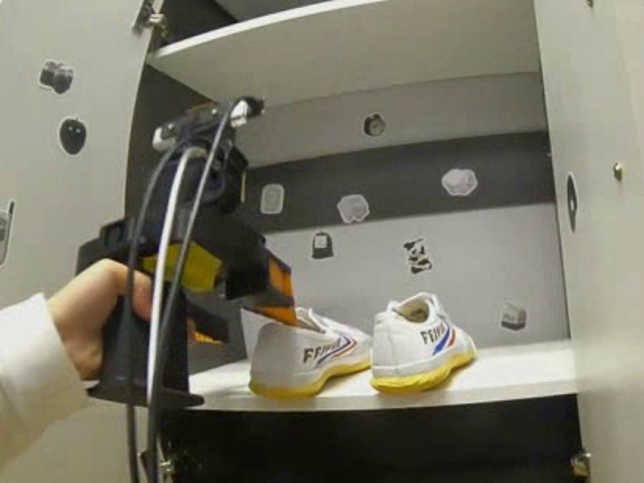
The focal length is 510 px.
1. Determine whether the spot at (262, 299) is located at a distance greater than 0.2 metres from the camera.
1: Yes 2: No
1
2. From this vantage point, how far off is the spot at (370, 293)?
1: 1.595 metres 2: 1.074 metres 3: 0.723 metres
3
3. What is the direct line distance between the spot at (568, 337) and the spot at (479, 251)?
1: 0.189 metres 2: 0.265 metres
1
